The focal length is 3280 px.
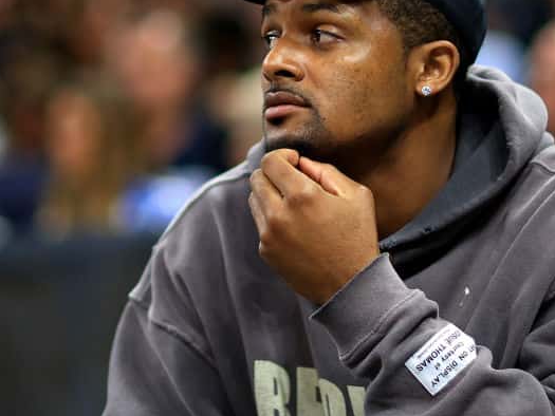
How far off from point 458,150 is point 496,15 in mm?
10722

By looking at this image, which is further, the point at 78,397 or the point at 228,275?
the point at 78,397

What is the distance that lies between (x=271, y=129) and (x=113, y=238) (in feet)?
19.2

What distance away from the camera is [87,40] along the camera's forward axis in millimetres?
17144

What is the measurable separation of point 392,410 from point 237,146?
7.61 metres

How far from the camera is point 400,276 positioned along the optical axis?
18.0 ft

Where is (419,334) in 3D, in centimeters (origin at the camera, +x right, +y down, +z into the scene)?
(21, 19, 485)

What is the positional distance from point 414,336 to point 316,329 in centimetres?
68

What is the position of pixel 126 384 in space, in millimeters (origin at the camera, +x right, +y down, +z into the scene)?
(-260, 305, 5648)

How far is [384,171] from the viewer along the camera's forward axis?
5676mm

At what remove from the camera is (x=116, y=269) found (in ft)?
36.8

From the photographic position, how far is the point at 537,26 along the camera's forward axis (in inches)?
661

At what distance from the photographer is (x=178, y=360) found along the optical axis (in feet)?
18.3

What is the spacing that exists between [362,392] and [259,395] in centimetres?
27

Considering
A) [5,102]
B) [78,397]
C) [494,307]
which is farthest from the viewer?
[5,102]

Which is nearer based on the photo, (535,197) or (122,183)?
(535,197)

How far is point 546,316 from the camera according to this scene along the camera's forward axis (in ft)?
16.9

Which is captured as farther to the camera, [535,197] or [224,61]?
[224,61]

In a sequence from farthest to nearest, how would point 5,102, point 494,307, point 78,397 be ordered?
point 5,102 > point 78,397 > point 494,307

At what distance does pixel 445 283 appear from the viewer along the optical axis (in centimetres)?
540

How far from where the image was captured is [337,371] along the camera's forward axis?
545 cm

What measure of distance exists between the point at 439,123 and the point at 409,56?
0.32 metres

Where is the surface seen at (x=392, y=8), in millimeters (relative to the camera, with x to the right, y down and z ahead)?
(188, -326, 5369)
